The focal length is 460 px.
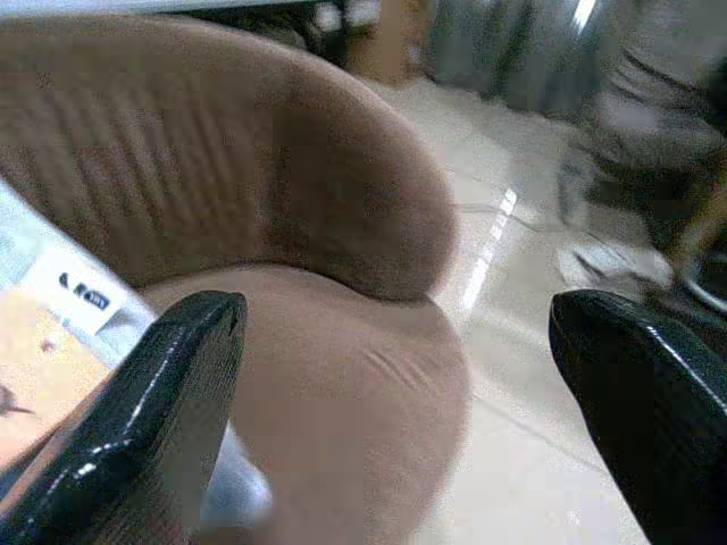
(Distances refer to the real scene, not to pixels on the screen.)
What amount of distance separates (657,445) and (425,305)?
72.3 centimetres

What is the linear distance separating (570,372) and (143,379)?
0.081m

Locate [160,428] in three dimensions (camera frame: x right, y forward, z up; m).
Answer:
(-0.026, 0.061, -0.021)

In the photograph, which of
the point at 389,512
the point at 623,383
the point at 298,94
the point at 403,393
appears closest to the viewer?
the point at 623,383

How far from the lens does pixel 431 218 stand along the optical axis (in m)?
0.689

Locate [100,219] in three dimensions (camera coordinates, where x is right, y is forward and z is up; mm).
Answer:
(-360, 644, 67)

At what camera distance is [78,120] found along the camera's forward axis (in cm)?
61.1

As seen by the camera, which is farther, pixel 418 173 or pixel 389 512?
pixel 418 173

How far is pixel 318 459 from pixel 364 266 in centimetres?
32.1

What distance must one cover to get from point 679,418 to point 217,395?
74 mm

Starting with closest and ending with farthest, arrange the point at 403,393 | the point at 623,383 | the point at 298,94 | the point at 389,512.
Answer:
the point at 623,383, the point at 389,512, the point at 403,393, the point at 298,94

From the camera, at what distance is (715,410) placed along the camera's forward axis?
0.061m

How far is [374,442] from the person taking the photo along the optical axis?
0.552 m

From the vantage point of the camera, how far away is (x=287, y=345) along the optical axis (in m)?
0.645

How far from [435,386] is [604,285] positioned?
0.992 meters

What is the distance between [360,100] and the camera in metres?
0.705

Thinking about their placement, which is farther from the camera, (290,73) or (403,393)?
(290,73)

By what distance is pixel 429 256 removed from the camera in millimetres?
712

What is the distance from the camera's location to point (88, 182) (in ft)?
2.053

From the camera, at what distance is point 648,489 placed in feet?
0.243

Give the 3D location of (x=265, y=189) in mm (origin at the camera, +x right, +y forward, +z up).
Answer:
(-151, 745, 127)

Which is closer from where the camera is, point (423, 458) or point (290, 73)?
point (423, 458)

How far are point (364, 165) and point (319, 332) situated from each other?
25.6 cm
